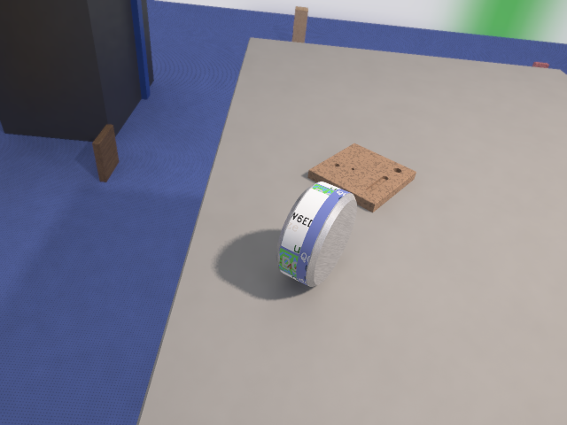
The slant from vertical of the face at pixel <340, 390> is 90 deg.
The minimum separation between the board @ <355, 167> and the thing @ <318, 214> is 0.077 metres.
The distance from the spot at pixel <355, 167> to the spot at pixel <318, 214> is 0.205 metres.
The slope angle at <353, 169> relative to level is 0 deg.
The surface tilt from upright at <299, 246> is 22 deg.
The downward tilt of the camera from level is 38 deg.
